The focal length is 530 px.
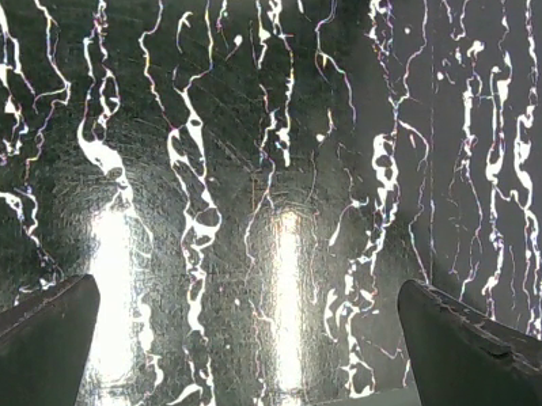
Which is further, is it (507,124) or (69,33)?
(507,124)

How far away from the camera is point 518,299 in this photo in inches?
19.61

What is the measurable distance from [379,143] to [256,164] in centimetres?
11.1

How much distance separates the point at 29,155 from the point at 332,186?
0.682 feet

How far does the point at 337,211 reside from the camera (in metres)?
0.40

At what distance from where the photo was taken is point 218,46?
0.35 metres

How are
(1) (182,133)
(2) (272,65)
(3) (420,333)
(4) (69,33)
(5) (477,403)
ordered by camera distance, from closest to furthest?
1. (5) (477,403)
2. (3) (420,333)
3. (4) (69,33)
4. (1) (182,133)
5. (2) (272,65)

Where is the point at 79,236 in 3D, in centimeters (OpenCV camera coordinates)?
(-11.2, 2.0, 30.5)

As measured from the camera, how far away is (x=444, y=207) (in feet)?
1.48

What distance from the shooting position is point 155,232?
1.075 feet

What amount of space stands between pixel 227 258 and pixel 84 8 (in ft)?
0.58

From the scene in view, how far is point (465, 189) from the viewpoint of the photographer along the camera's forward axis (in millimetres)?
465

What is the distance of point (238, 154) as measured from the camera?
357 mm

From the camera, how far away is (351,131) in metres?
0.40

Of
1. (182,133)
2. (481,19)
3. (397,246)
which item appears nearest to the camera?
(182,133)

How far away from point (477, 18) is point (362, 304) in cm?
27.6

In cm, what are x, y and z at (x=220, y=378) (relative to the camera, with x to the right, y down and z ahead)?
(-3.4, 11.7, 34.7)

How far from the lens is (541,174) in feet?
1.70

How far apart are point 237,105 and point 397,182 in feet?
0.49

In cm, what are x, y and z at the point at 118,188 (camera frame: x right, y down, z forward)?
(-9.2, -0.9, 31.7)

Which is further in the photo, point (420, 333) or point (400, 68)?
point (400, 68)

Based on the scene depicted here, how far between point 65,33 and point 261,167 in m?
0.15

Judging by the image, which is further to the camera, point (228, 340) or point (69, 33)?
point (228, 340)
